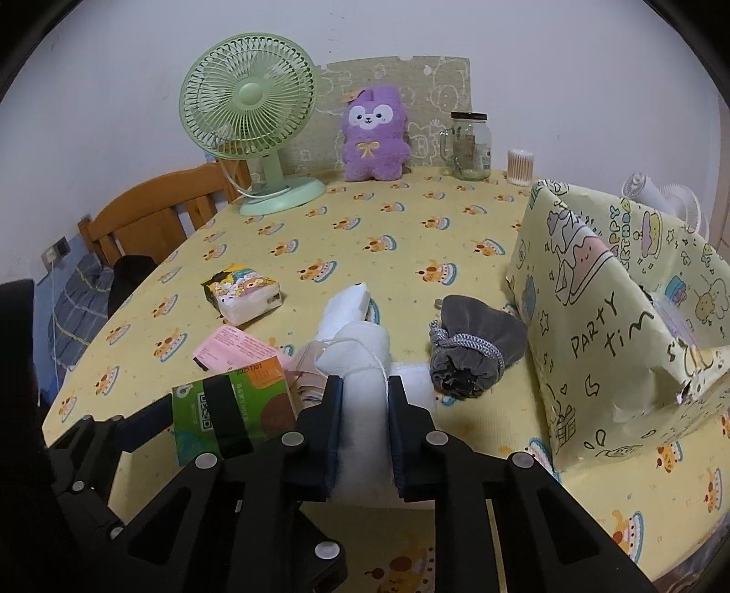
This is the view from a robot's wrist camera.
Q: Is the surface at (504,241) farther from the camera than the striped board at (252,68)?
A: The camera can't see the striped board from here.
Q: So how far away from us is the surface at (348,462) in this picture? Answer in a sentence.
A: That's 8.8 centimeters.
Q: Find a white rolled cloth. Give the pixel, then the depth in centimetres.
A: (365,365), 11.3 centimeters
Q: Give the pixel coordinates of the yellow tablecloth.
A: (365,237)
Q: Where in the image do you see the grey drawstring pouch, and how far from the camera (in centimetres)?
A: (474,351), 13.4 centimeters
